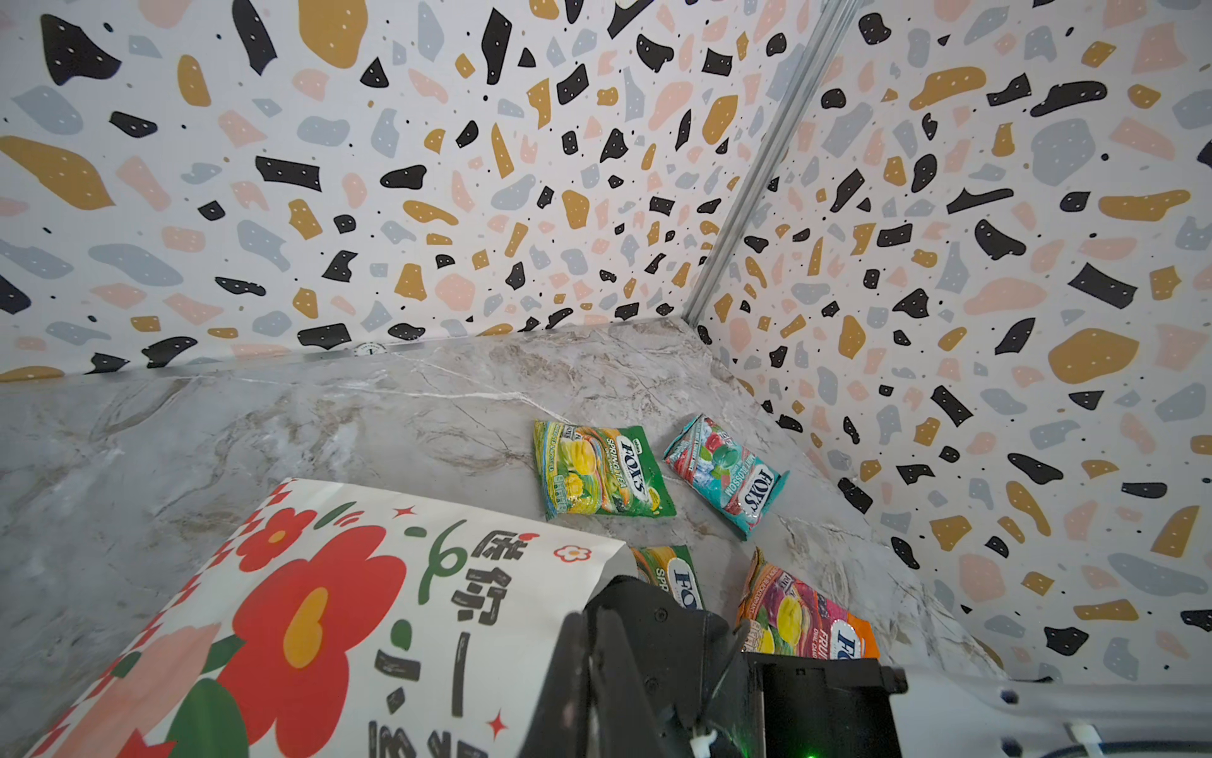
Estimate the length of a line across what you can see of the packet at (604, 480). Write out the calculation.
True size ≈ 11.0 cm
Opposite edges: (603, 428), (605, 513)
Size in the image = √((605 - 603)² + (513 - 428)²) = 85 px
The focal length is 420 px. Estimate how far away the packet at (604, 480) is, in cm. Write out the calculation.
Distance = focal length × true size / size in the image = 420 × 11.0 / 85 = 54.4 cm
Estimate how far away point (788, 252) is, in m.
0.734
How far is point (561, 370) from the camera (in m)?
0.654
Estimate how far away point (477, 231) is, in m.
0.567
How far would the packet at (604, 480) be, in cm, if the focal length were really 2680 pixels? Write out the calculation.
Distance = focal length × true size / size in the image = 2680 × 11.0 / 85 = 346.8 cm
